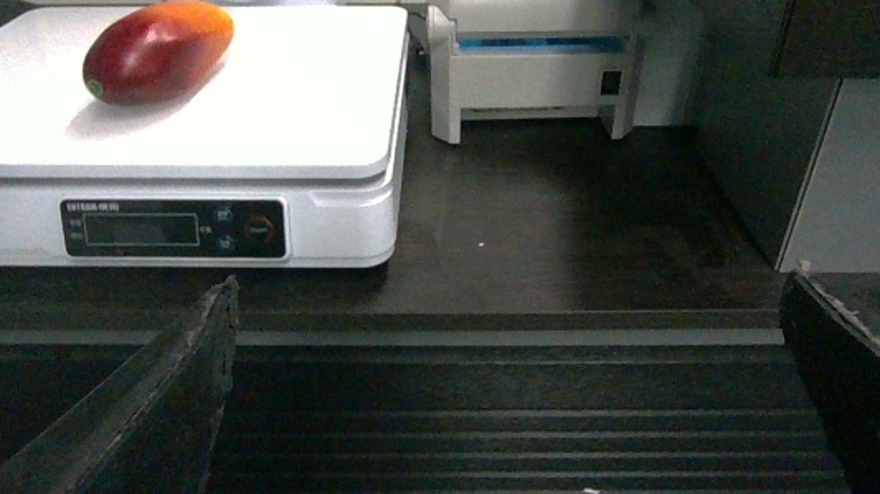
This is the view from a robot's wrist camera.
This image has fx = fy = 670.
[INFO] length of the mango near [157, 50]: 104 mm
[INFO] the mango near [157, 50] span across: 63 mm
